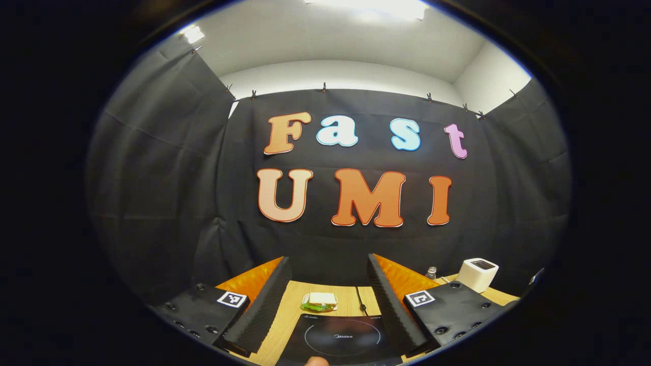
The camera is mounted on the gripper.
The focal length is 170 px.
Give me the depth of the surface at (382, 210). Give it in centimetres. Close to 73.7 centimetres.
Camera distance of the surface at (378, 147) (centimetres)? I'd say 80.1 centimetres.
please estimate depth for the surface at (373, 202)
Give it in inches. Approximately 29.6 inches.
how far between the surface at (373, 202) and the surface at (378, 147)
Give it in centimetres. 32.9 centimetres
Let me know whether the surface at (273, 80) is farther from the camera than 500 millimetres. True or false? True.
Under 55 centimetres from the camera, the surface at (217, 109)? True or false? False.
